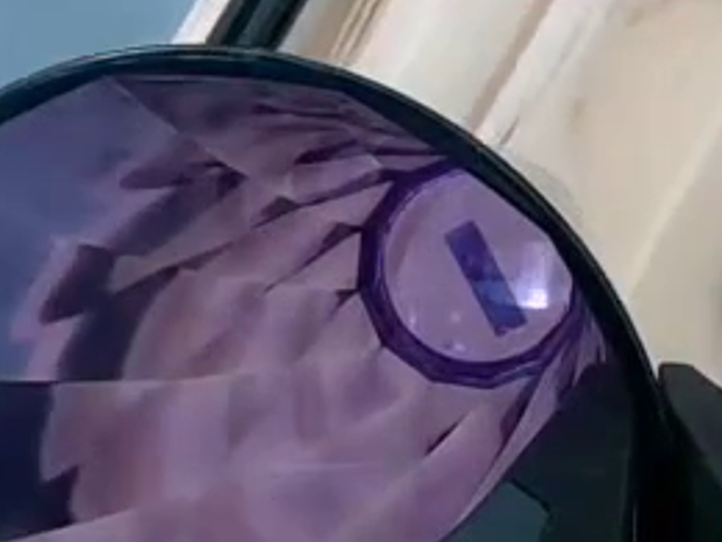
Along the camera's viewing axis, the spot at pixel column 653, row 34 is 358 mm out.
The spot at pixel column 365, row 282 is at a depth of 139 mm.
Out of the spot at pixel column 612, row 126 and the spot at pixel column 315, row 365, the one further from the camera is the spot at pixel column 612, row 126.
Between the spot at pixel column 162, row 23 and the spot at pixel column 487, row 59, the object deeper in the scene is the spot at pixel column 162, row 23.
The range from the camera to the spot at pixel column 454, row 6 is 385 mm.
As the crow flies, the spot at pixel column 162, row 23 to the spot at pixel column 653, row 34 is 1163 mm.
